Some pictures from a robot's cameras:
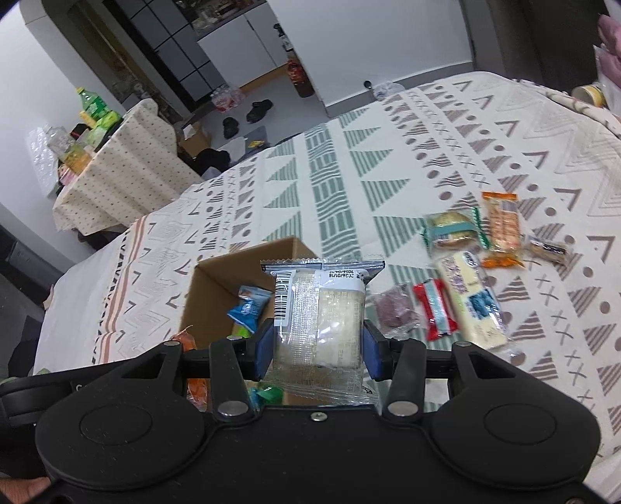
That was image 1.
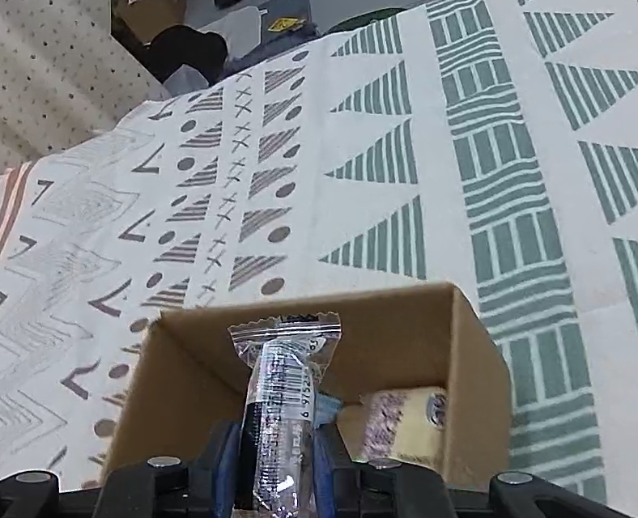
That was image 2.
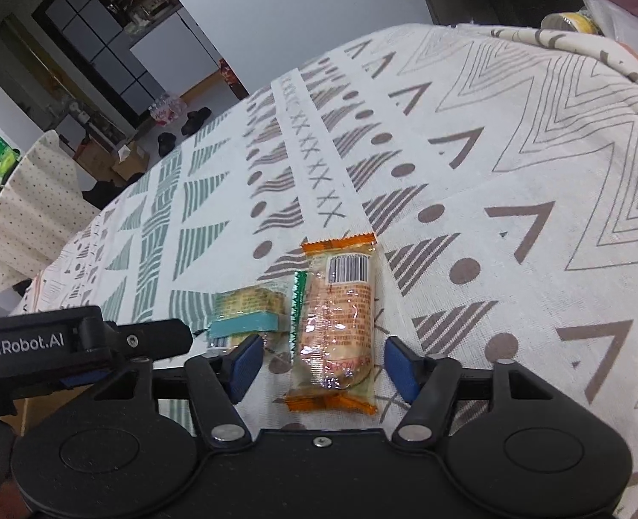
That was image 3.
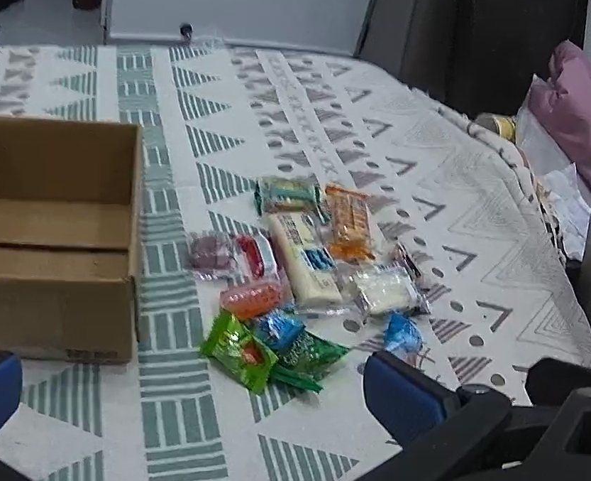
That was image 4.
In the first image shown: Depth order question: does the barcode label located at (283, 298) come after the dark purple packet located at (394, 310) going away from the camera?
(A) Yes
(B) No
(B)
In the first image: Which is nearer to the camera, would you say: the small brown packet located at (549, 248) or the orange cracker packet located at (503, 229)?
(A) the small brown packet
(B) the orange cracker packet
(A)
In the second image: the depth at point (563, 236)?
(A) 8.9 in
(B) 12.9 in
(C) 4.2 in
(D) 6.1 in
(B)
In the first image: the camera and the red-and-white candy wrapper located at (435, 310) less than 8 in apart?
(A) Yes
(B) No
(B)
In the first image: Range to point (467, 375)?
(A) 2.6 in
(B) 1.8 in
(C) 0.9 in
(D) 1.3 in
(A)
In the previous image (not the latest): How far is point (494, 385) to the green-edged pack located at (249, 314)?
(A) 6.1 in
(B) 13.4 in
(A)
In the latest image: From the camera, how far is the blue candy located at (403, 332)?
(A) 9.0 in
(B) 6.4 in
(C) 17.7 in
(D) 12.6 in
(C)
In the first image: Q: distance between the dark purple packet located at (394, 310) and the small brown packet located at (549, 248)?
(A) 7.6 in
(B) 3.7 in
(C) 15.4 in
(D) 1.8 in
(A)
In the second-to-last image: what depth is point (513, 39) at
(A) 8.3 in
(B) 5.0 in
(A)
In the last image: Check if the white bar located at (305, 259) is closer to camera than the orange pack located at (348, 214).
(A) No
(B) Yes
(B)
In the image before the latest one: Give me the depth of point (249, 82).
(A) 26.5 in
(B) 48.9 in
(B)
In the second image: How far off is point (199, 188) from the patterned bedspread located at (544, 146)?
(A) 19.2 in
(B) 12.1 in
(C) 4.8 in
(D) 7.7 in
(B)
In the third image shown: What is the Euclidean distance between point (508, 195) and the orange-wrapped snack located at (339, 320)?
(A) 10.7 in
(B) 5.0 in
(B)
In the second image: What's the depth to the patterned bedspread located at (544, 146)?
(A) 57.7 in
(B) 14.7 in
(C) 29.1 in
(B)
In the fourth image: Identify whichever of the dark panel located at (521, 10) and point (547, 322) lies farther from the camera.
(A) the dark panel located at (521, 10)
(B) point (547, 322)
(A)
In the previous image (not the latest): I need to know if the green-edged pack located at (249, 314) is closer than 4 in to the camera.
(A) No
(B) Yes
(A)
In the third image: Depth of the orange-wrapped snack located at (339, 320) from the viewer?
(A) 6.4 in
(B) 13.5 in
(A)
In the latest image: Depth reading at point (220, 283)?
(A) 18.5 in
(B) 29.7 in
(A)
